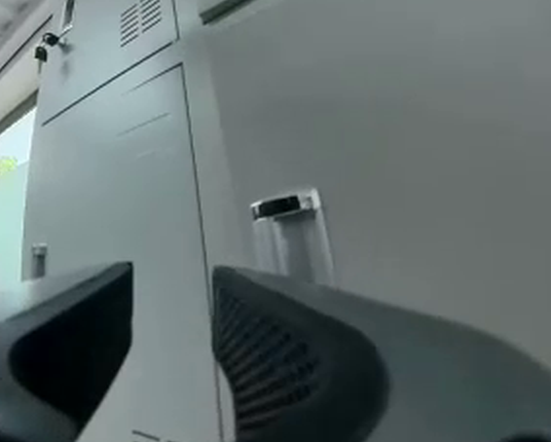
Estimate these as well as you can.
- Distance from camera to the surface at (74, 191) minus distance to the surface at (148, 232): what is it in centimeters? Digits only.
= 3.9
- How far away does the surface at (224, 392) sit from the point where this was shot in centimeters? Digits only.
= 20.4
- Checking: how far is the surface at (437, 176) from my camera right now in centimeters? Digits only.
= 16.7
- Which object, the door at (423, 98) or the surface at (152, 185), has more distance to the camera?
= surface at (152, 185)
